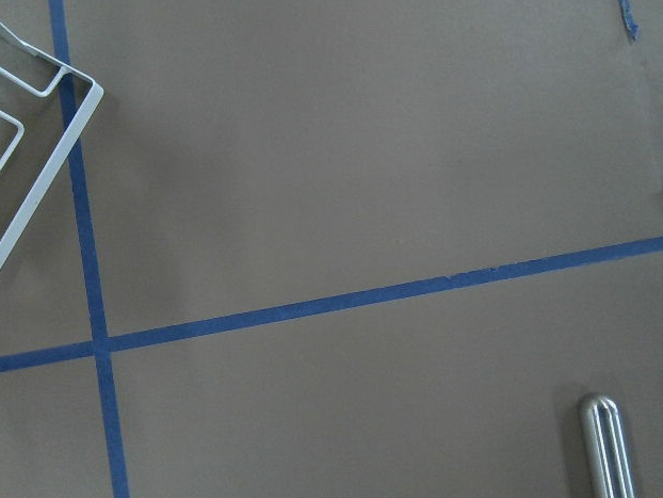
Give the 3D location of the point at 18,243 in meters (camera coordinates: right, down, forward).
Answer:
(-0.207, -0.004, 0.329)

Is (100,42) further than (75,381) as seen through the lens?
Yes

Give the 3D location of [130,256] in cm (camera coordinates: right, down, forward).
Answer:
(-13.3, 0.5, 33.0)

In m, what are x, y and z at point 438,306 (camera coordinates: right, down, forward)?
(0.072, 0.039, 0.332)

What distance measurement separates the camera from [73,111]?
0.339 m

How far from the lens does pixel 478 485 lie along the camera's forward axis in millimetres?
320

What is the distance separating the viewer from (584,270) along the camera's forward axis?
0.337 m

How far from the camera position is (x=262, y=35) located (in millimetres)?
349

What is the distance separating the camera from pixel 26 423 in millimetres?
317

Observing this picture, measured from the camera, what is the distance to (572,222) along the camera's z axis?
0.341 meters

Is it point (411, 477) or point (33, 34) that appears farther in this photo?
point (33, 34)

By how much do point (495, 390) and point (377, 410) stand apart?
79mm

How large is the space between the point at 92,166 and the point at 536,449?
1.151ft

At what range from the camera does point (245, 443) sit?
319 mm

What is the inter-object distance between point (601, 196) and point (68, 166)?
0.366 metres

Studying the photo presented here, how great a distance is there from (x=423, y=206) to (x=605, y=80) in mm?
162

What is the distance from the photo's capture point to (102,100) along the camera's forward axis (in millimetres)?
341

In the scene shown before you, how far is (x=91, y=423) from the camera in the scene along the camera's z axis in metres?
0.318

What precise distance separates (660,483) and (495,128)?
10.33 inches

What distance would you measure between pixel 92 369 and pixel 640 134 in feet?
1.336
